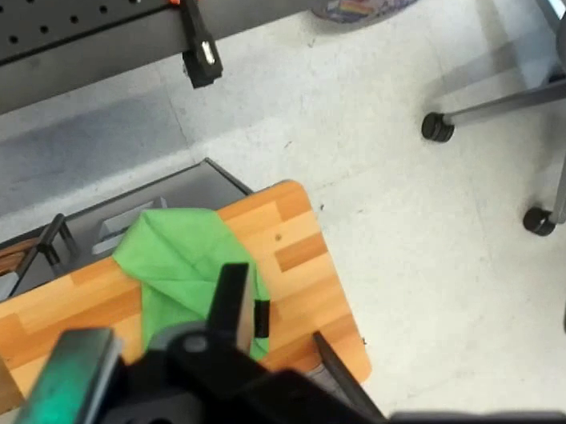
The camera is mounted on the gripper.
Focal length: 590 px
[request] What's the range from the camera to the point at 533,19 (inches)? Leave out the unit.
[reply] 52.8
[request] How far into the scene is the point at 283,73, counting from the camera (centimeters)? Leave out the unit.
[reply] 123.4
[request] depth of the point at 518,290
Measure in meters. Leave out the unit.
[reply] 1.482
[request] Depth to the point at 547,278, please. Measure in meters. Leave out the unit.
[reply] 1.494
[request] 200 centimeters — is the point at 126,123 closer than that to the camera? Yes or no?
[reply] yes
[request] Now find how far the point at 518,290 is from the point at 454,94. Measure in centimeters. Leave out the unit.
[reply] 54.0
